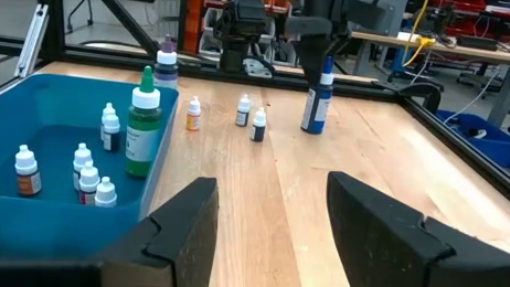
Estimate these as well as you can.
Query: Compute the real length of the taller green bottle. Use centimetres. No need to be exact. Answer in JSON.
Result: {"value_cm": 11}
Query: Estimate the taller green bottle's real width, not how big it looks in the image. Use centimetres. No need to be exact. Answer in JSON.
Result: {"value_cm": 3}
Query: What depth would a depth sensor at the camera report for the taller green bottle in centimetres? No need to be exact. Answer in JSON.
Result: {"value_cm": 34}
